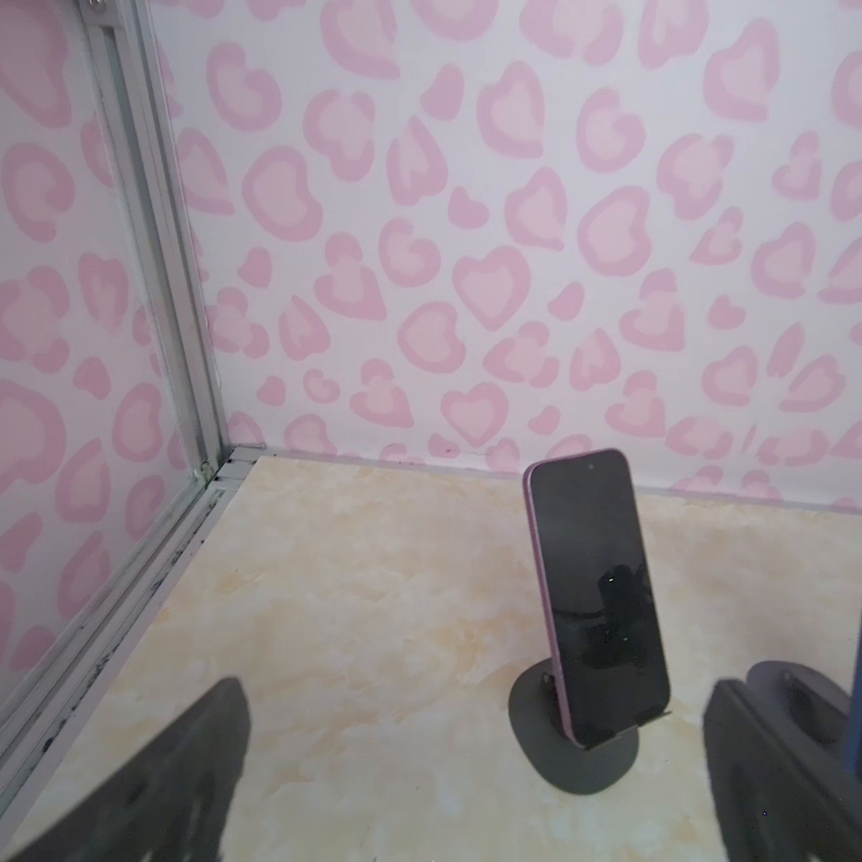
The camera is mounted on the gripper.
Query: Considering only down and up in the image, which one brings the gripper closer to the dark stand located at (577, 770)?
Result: down
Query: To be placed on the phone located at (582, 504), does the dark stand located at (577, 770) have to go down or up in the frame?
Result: up
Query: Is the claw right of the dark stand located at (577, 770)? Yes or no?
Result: no
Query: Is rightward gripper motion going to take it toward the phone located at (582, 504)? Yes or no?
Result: yes
